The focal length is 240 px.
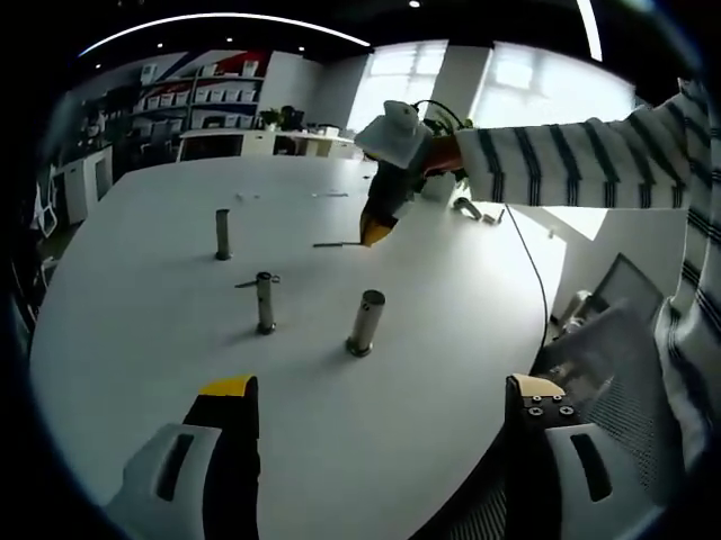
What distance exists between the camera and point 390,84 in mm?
2910

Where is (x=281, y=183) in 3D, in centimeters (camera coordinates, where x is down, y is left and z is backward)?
(-25.3, 26.6, -58.6)

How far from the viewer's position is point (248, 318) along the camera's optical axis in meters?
0.213

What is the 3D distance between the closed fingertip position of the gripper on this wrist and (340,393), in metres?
0.084

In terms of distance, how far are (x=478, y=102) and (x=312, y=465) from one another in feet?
10.193

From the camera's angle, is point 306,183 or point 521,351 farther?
point 306,183

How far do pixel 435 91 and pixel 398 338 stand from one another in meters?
3.206

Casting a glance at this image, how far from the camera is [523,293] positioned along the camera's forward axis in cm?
43.0

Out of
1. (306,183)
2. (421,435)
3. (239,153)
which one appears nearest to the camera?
(421,435)

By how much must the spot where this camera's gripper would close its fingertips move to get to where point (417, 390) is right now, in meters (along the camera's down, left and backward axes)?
(0.049, -0.034, -0.085)

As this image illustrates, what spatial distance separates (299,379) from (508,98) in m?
2.981

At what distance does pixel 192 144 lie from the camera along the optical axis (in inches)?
117.15

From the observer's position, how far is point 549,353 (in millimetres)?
276

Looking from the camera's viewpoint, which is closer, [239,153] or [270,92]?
[239,153]

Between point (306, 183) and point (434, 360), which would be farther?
point (306, 183)

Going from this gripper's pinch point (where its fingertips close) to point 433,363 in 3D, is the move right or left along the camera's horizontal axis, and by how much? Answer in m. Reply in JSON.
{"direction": "right", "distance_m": 0.055}

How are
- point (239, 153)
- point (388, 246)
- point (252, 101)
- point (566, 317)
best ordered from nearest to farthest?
1. point (388, 246)
2. point (566, 317)
3. point (239, 153)
4. point (252, 101)

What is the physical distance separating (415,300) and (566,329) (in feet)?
3.738

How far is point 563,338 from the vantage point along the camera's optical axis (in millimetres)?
268

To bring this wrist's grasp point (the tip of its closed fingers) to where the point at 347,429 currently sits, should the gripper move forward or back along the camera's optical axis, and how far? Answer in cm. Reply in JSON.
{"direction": "forward", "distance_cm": 3.9}

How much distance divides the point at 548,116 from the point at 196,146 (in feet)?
17.992

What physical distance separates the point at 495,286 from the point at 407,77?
376.4cm

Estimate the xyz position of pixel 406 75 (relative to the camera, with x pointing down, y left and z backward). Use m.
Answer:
(-3.043, -0.439, -2.662)

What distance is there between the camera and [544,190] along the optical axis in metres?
0.224

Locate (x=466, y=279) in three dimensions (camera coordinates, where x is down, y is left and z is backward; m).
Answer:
(0.007, -0.160, -0.405)

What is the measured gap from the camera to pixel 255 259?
0.293 metres

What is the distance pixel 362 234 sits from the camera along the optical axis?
0.342 m
